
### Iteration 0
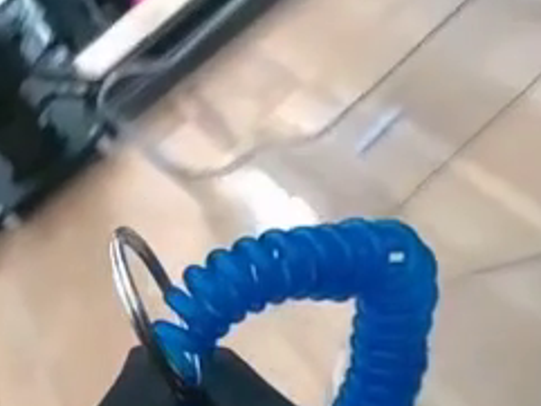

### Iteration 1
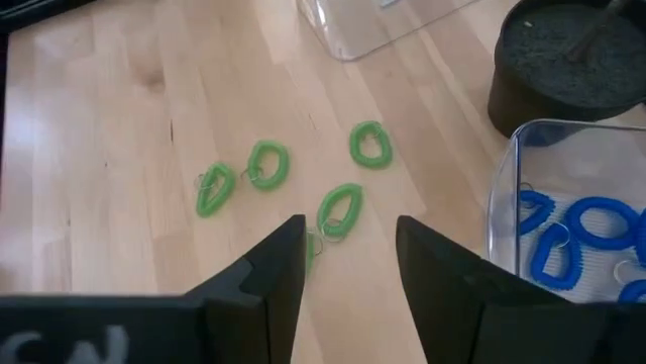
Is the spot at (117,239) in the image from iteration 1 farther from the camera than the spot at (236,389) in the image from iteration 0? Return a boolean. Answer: true
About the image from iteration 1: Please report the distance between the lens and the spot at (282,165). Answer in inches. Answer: 14.4 inches
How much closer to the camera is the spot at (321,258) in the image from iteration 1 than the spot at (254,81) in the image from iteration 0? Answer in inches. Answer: 11.4 inches
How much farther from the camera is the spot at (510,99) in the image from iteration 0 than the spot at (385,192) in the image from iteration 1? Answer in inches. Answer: 5.0 inches
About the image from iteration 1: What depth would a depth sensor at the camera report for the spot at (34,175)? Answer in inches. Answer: 16.4 inches
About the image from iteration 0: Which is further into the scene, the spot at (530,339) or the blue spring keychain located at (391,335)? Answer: the spot at (530,339)
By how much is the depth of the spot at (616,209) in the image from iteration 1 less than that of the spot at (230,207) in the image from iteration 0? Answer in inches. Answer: 9.1 inches
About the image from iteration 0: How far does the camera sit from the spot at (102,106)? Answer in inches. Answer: 26.5 inches
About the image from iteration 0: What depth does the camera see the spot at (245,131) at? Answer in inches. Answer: 22.6 inches
